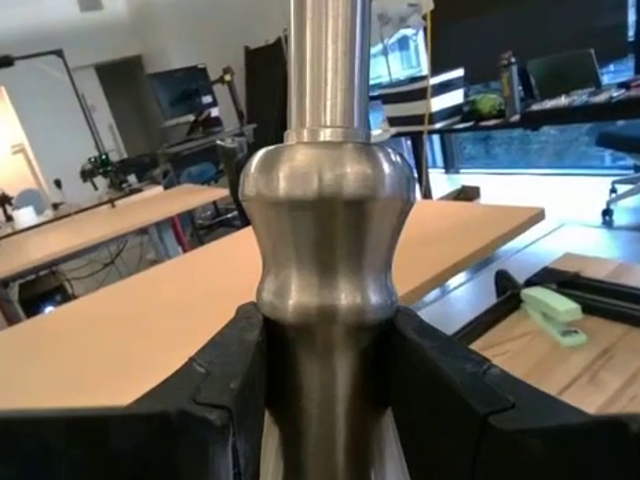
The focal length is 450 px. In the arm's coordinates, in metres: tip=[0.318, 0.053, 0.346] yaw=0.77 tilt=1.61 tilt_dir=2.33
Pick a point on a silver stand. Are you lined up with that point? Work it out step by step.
Silver stand: pixel (325, 205)
Going straight down, the gripper lands: below the image
Offset right in the image ≈ 0.005 m
Offset up in the image ≈ -0.021 m (as if seen from straight overhead; perspective puts the point's pixel above the landing spot)
Image right, in the arm's axes = (cos(yaw), sin(yaw)) = (cos(0.77), sin(0.77)) = (0.718, 0.696)
Image up, in the arm's axes = (-sin(yaw), cos(yaw)) = (-0.696, 0.718)
Move = offset right · image right + offset up · image up = 0.005 · (0.718, 0.696) + (-0.021) · (-0.696, 0.718) = (0.018, -0.012) m
Goal = tip + move = (0.318, 0.053) + (0.018, -0.012) = (0.336, 0.041) m
Distance to move = √(0.018² + (-0.012)²) = 0.022 m
Lined up (within 0.02 m)? 0.022 ≥ 0.02, so no
